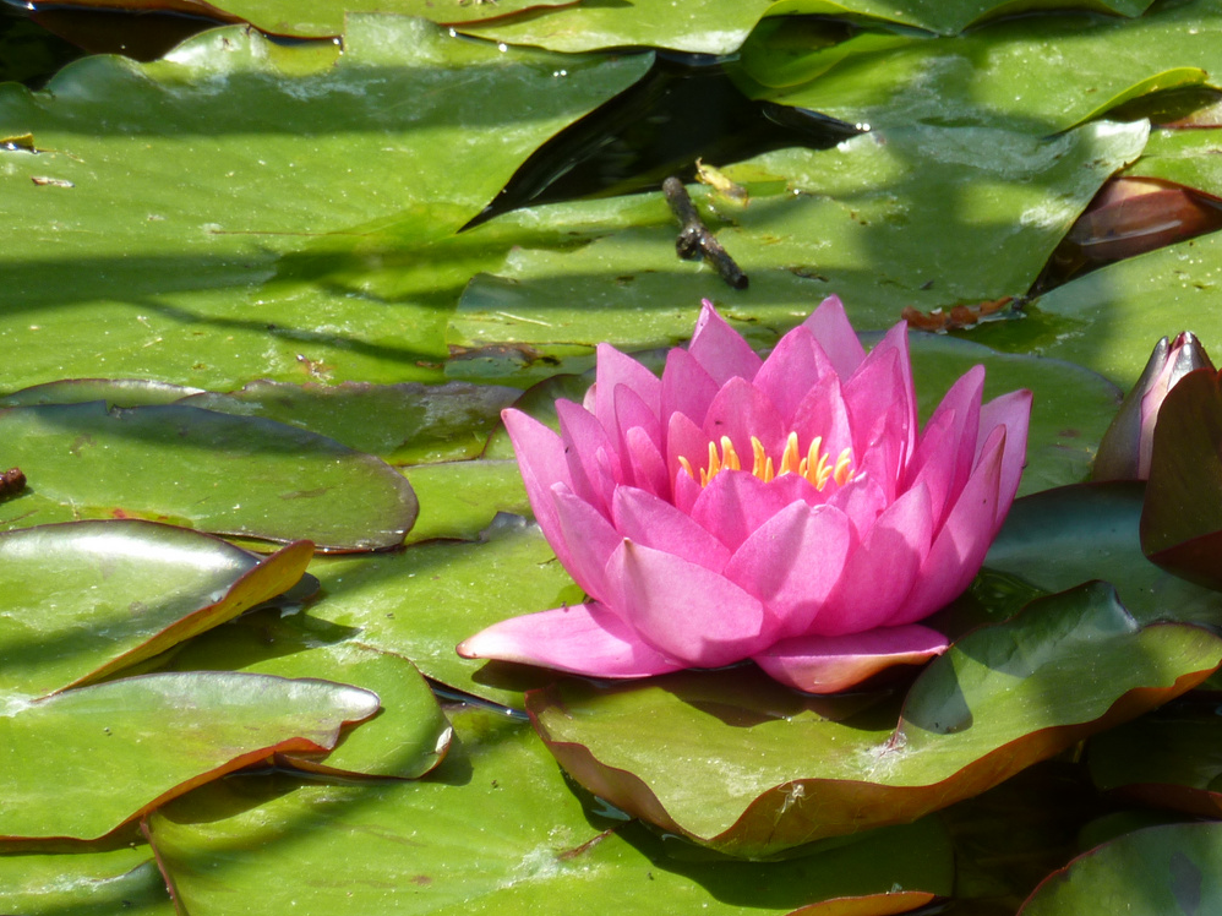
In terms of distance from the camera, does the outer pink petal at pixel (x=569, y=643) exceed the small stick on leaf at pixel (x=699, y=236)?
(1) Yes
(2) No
(2) No
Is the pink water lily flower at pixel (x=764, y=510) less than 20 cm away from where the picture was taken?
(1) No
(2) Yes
(1) No
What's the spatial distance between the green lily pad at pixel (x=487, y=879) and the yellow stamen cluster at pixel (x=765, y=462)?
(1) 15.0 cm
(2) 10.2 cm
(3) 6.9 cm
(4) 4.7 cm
(2) 10.2 cm
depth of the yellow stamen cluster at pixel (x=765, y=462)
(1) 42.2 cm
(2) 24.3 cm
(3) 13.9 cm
(1) 42.2 cm
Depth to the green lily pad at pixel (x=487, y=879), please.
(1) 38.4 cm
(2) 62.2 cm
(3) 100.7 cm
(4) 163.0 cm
(1) 38.4 cm
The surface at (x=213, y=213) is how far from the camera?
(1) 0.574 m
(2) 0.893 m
(1) 0.574 m
